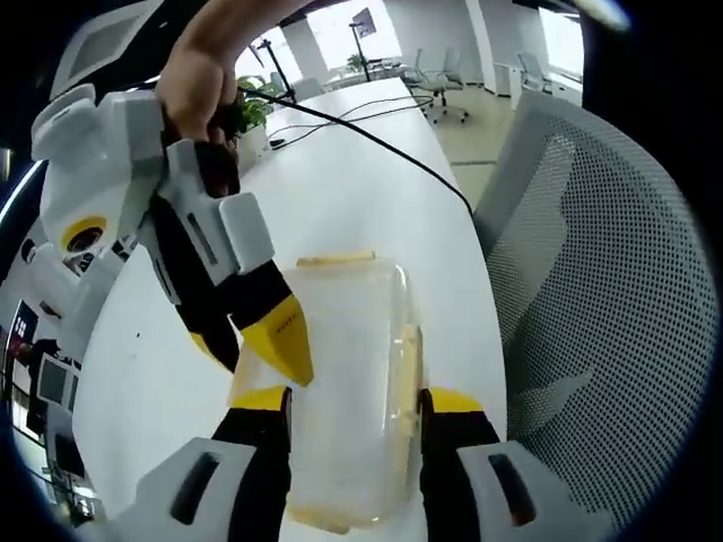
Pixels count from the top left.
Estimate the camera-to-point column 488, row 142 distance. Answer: 188.8 centimeters
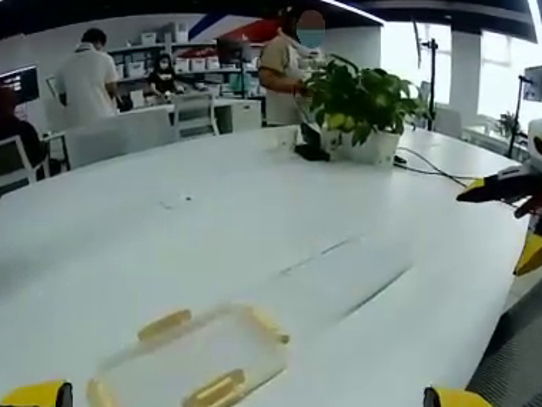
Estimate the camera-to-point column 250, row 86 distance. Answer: 473.3 centimeters
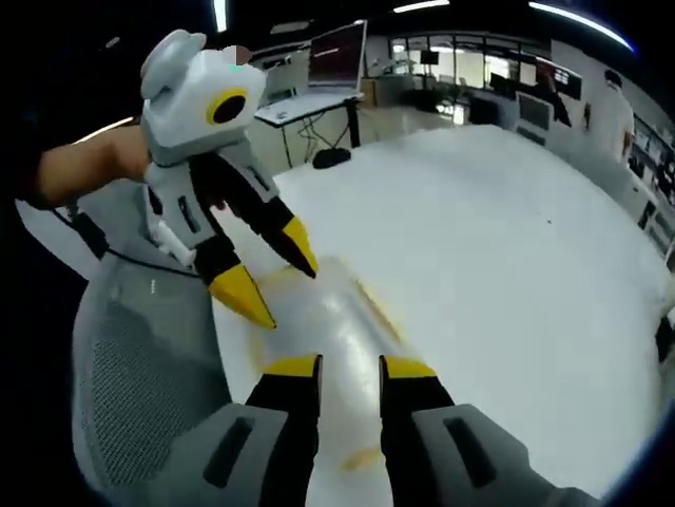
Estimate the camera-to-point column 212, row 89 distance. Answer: 7.7 centimeters
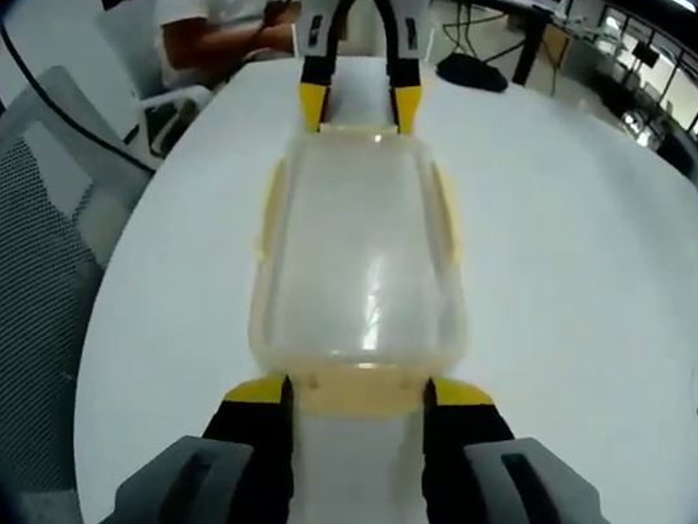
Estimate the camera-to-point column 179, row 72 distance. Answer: 47.6 centimeters
